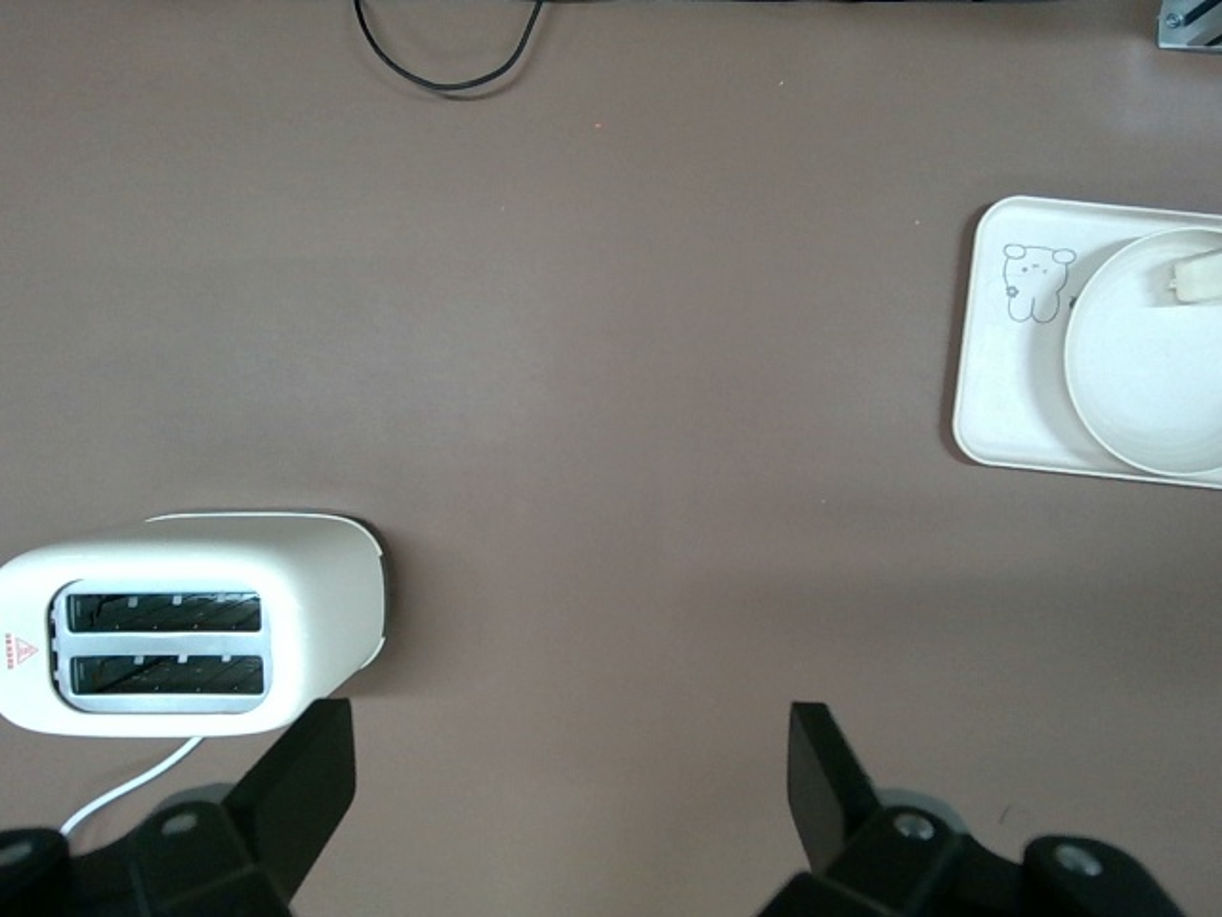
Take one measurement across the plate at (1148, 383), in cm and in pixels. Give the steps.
Real span: about 19.0 cm
Edges: (1142, 237), (1142, 469)
Span in pixels = 469 - 237 = 232 px
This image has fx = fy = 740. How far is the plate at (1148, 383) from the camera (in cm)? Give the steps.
Distance = focal length * real span / span in pixels = 740 * 19.0 / 232 = 60.6 cm
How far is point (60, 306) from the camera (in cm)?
63.0
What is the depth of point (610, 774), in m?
0.644
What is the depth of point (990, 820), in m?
0.640
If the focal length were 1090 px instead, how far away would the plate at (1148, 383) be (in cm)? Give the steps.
Distance = focal length * real span / span in pixels = 1090 * 19.0 / 232 = 89.3 cm
